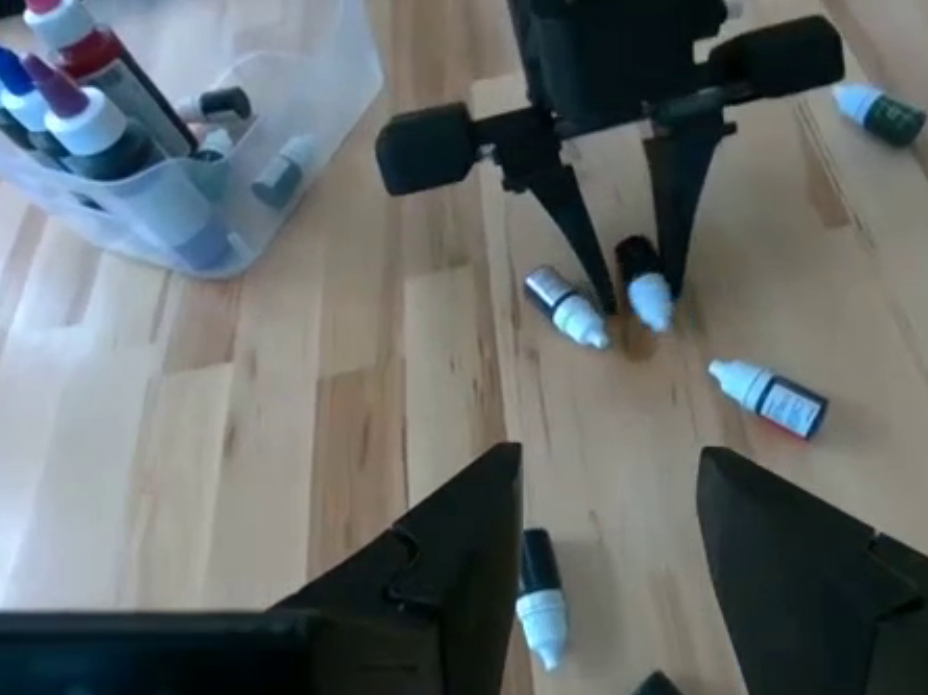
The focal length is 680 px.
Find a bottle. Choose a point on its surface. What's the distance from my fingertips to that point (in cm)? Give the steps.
Where the fingertips would meet: at (623, 480), depth ≈ 11.0 cm
Bottle: at (758, 389), depth ≈ 27.3 cm
Forward = object depth - fingertip depth = 27.3 - 11.0 = 16.3 cm
Right of the fingertips ≈ 6.9 cm
Down from the fingertips ≈ -0.8 cm
Distance = sqrt(forward^2 + right^2 + down^2) = sqrt(16.3^2 + 6.9^2 + (-0.8)^2) = 17.7 cm
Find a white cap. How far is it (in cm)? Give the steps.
Pixel: (86, 130)
Opposite edges: (64, 145), (108, 101)
Span in the image = sqrt((108 - 64)^2 + (145 - 101)^2) = 62 px
Physical span ≈ 2.7 cm
Distance = focal length * physical span / span in the image = 680 * 2.7 / 62 = 29.6 cm
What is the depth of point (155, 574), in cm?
28.4
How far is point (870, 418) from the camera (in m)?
0.277
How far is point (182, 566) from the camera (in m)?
0.285
